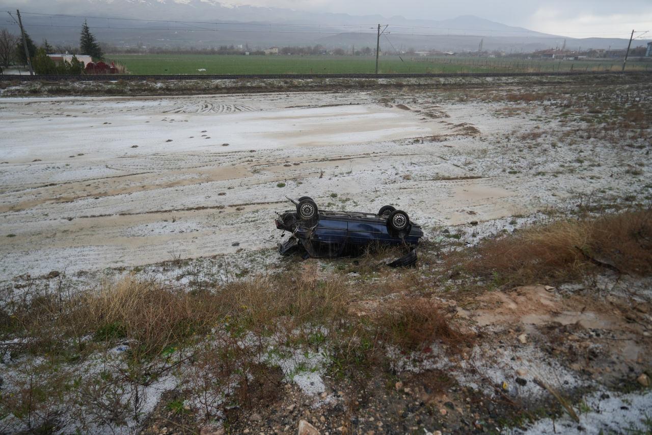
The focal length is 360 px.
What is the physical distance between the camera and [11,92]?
28.6m

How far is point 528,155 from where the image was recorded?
16.9 meters

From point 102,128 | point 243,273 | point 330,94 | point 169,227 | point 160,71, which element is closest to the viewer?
point 243,273

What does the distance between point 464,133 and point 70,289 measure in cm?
2004

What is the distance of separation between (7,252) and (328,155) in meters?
12.4

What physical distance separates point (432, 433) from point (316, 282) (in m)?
4.15

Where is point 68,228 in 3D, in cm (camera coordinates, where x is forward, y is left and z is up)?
(1127, 817, -36)

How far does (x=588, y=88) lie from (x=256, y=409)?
4404cm

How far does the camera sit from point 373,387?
4266 millimetres

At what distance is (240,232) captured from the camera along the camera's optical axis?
11156 millimetres

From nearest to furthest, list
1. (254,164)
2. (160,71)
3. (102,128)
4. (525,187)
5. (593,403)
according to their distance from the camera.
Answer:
(593,403)
(525,187)
(254,164)
(102,128)
(160,71)

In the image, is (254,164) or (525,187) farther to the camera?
(254,164)

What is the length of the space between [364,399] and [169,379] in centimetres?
246

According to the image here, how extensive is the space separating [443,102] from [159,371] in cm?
3052

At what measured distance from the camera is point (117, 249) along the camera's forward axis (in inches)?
407

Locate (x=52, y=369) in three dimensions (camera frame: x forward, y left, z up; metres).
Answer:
(4.63, 3.57, -1.99)

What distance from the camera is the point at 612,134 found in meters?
18.5

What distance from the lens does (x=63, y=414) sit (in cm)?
398

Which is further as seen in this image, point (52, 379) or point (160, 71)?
point (160, 71)

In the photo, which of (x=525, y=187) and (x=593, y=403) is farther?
(x=525, y=187)

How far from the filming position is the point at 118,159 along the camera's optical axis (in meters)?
16.7

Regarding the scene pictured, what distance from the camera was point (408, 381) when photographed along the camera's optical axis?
4.30m

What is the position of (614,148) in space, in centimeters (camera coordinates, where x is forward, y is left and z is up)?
(1681, -1366, 326)
